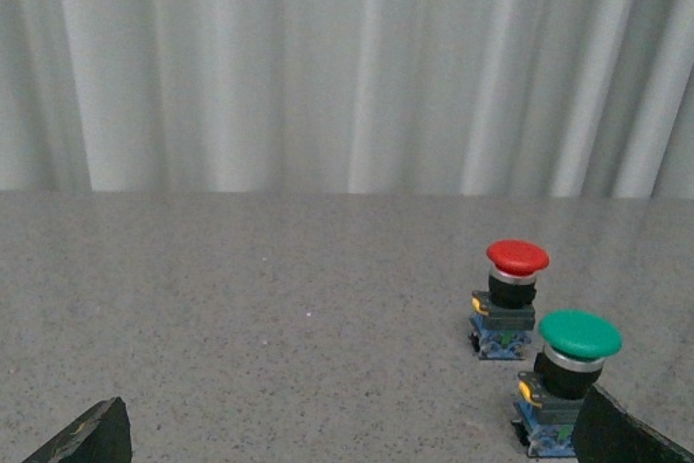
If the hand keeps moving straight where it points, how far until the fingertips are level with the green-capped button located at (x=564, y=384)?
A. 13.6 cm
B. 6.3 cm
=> A
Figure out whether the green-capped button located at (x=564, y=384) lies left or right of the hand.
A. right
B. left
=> A
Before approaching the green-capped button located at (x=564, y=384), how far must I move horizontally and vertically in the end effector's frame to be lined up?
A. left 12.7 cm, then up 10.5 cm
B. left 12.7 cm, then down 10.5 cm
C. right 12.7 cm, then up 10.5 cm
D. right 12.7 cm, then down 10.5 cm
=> D
